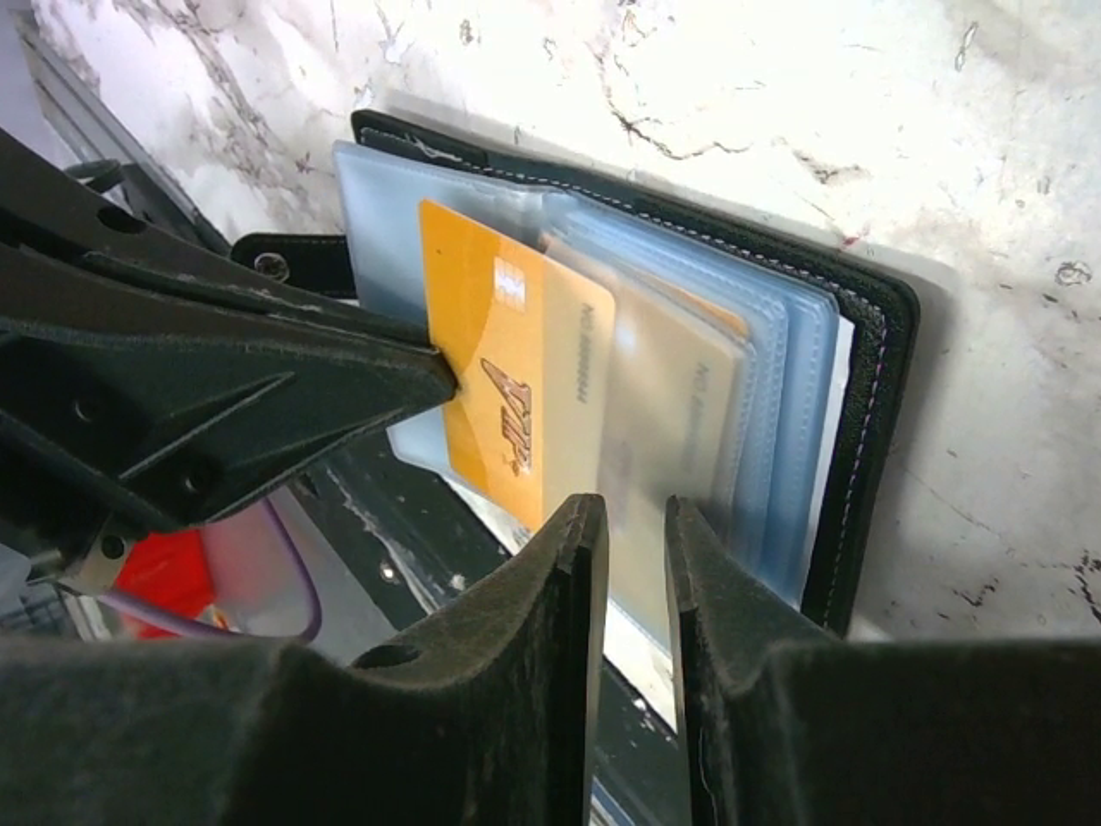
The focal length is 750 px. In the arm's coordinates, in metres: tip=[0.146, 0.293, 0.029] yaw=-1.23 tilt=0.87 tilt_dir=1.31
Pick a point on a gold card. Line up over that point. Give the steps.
Gold card: pixel (504, 370)
Where the gripper would land: (657, 500)
Error right in the image ≈ -0.044 m
Error up in the image ≈ 0.018 m
Image right, in the arm's axes = (cos(yaw), sin(yaw)) = (cos(-1.23), sin(-1.23)) = (0.334, -0.942)
Image up, in the arm's axes = (-sin(yaw), cos(yaw)) = (0.942, 0.334)
Move = error right × image right + error up × image up = -0.044 × (0.334, -0.942) + 0.018 × (0.942, 0.334) = (0.002, 0.047) m
Target = tip + move = (0.146, 0.293) + (0.002, 0.047) = (0.148, 0.340) m
Distance to move = √(0.002² + 0.047²) = 0.047 m
Already lined up (within 0.02 m)? 0.047 ≥ 0.02, so no
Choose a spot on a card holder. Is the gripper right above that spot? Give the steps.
Card holder: pixel (871, 370)
Where the gripper would land: (657, 500)
Error right in the image ≈ 0.043 m
Error up in the image ≈ 0.039 m
Image right, in the arm's axes = (cos(yaw), sin(yaw)) = (cos(-1.23), sin(-1.23)) = (0.334, -0.942)
Image up, in the arm's axes = (-sin(yaw), cos(yaw)) = (0.942, 0.334)
Move = error right × image right + error up × image up = 0.043 × (0.334, -0.942) + 0.039 × (0.942, 0.334) = (0.051, -0.027) m
Target = tip + move = (0.146, 0.293) + (0.051, -0.027) = (0.197, 0.266) m
Distance to move = √(0.051² + (-0.027)²) = 0.058 m
Lined up (within 0.02 m)? 0.058 ≥ 0.02, so no
